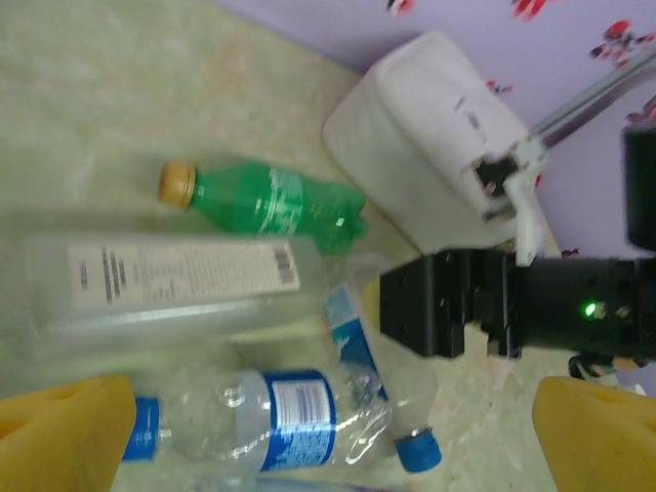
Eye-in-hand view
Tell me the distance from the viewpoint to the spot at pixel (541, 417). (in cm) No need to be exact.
Approx. 9 cm
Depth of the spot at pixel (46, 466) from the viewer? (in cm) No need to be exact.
Approx. 7 cm
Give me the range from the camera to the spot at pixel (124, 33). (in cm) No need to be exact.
Approx. 34 cm
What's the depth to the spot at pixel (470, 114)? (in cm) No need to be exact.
Approx. 47 cm
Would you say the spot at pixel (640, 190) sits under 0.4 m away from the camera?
Yes
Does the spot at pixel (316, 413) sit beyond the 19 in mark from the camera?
No
